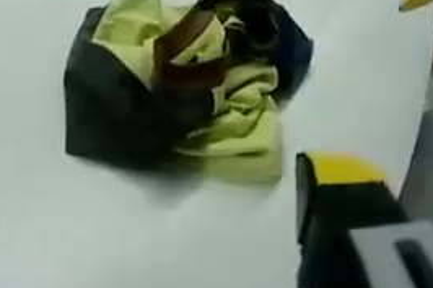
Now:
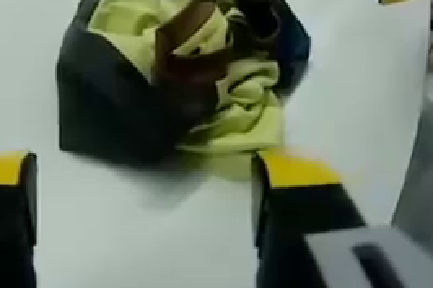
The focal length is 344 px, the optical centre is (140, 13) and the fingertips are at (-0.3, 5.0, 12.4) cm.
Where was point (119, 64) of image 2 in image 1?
[121, 73]
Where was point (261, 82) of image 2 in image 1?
[259, 87]
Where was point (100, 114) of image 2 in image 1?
[103, 121]
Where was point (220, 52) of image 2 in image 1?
[217, 60]
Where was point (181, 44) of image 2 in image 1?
[179, 53]
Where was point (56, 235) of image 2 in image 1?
[60, 233]
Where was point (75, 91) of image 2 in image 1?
[81, 99]
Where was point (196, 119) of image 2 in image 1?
[193, 124]
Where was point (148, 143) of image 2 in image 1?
[147, 148]
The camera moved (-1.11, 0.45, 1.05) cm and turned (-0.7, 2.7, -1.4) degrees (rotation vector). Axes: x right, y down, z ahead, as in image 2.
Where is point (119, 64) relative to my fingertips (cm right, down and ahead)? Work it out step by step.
In image 1: (121, 73)
Lens distortion: small
With the camera's turn undone = (121, 73) rotated by (0.7, -2.7, 1.4) degrees = (103, 68)
Shift in x = 103 - 119 = -16 px
Pixels from centre = 103 - 140 = -37 px
Depth = (focal length * move right - pixels from centre * move ahead) / shift = (344 * (-1.11) - (-37) * 1.05) / (-16) = (-381.84 - (-38.85)) / (-16) = -342.99 / (-16) = 21.4 cm
Right of the camera = (x - centre x) * depth / focal length = (119 - 140) * 21.4 / 344 = -1.3 cm
Down from the camera = (y - centre y) * depth / focal length = (64 - 13) * 21.4 / 344 = 3.2 cm
From the fingertips = (right, down, depth) - fingertips = (-1.3, 3.2, 21.4) - (-0.3, 5.0, 12.4) = (-1.0, -1.8, 9.0) cm
Between the fingers? no
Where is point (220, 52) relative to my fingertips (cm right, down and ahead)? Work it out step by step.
In image 1: (217, 60)
Lens distortion: small
With the camera's turn undone = (217, 60) rotated by (0.7, -2.7, 1.4) degrees = (199, 57)
Shift in x = 199 - 220 = -21 px
Pixels from centre = 199 - 140 = 59 px
Depth = (focal length * move right - pixels from centre * move ahead) / shift = (344 * (-1.11) - 59 * 1.05) / (-21) = (-381.84 - 61.95) / (-21) = -443.79 / (-21) = 21.1 cm
Right of the camera = (x - centre x) * depth / focal length = (220 - 140) * 21.1 / 344 = 4.9 cm
Down from the camera = (y - centre y) * depth / focal length = (52 - 13) * 21.1 / 344 = 2.4 cm
From the fingertips = (right, down, depth) - fingertips = (4.9, 2.4, 21.1) - (-0.3, 5.0, 12.4) = (5.2, -2.6, 8.7) cm
Between the fingers? no
